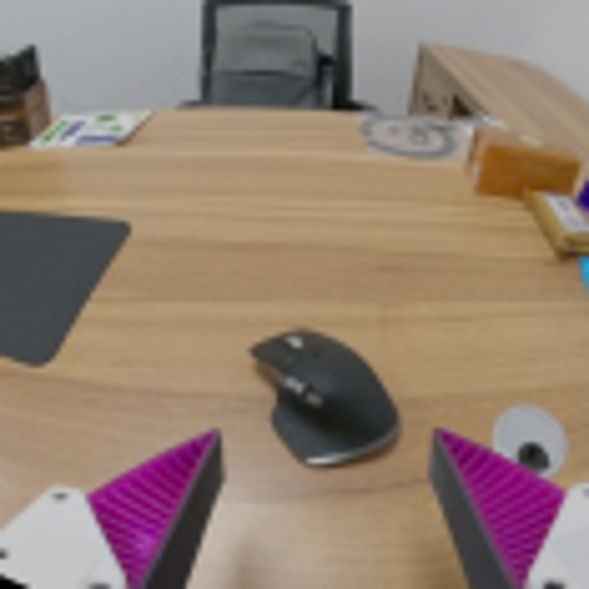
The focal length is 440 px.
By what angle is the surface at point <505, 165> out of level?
86 deg
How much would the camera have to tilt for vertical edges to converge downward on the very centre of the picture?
45 deg
